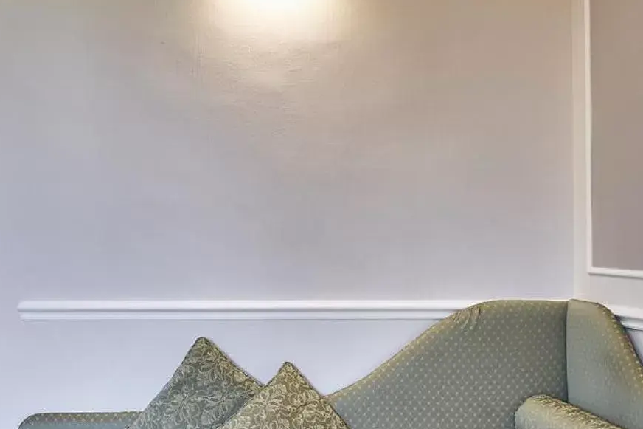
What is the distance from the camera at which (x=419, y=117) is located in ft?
12.6

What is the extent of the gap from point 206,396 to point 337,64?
50.0 inches

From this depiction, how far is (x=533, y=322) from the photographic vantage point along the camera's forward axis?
3.73 m

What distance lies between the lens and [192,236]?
12.4 feet

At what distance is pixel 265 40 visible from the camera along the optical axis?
3.82m

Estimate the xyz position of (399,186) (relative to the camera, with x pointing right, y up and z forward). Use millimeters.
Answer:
(282, 101, 3843)

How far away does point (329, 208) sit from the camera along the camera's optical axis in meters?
3.83

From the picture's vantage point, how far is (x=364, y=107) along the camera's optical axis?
3838mm

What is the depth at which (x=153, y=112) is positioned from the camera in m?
3.79

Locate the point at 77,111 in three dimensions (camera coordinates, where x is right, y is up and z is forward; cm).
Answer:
(-87, 37, 377)

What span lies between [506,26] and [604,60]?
415 millimetres

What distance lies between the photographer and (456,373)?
145 inches

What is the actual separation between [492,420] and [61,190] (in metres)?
1.72

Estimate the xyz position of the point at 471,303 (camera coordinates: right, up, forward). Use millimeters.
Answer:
(546, -326, 3854)

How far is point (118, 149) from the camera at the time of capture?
12.4 feet

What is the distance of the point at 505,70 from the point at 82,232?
5.38ft

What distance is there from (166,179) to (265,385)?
819 mm

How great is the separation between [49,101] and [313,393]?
55.0 inches
